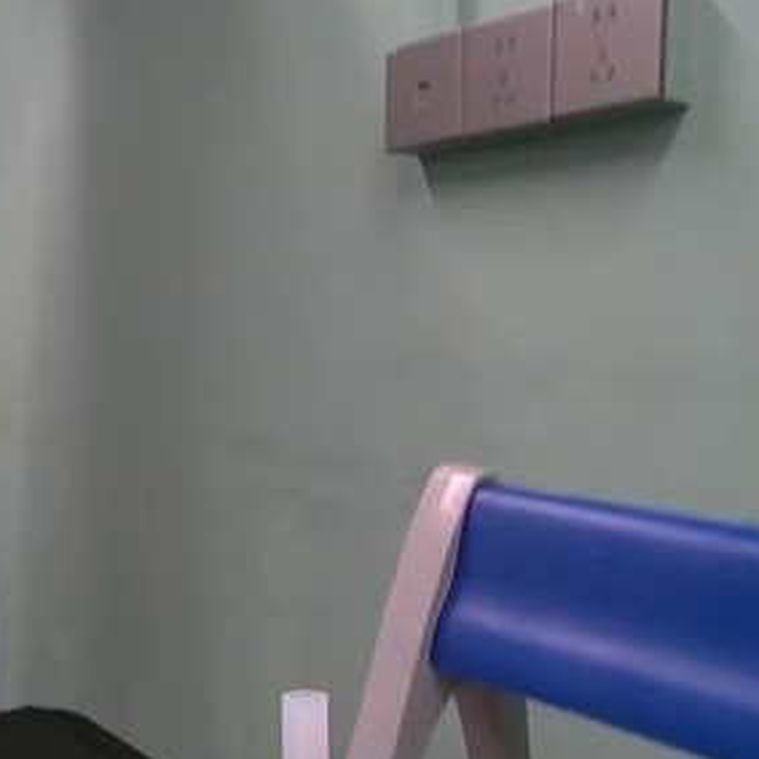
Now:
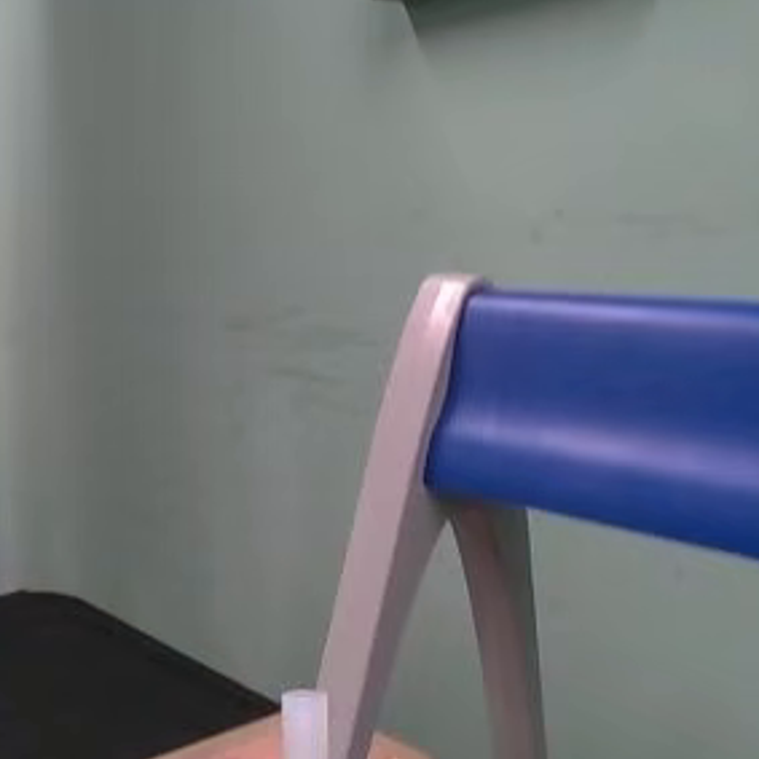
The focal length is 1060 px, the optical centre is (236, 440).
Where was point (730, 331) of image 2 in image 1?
[717, 551]
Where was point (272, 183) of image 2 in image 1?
[288, 316]
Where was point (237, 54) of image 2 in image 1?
[259, 193]
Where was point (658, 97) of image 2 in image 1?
[658, 265]
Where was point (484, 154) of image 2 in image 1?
[492, 304]
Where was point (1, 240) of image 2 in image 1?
[21, 347]
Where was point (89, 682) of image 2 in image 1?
out of view
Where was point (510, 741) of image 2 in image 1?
out of view
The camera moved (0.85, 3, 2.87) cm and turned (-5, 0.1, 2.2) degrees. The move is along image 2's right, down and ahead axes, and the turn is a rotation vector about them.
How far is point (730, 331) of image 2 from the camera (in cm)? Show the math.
Match in image 1: (717, 551)
Lens distortion: small
With the camera's turn undone = (717, 551) rotated by (5, -0.1, -2.2) degrees = (715, 440)
Shift in y = 440 - 331 = 109 px
Pixels from centre = 440 - 440 = 0 px
Depth = (focal length * move down - pixels from centre * move ahead) / shift = (1060 * 3 - 0 * 2.87) / 109 = (3180 - 0) / 109 = 3180 / 109 = 29.2 cm
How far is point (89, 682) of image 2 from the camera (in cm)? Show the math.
Match in image 1: out of view, so can't triangulate
Depth by eye ≈ 70.2 cm
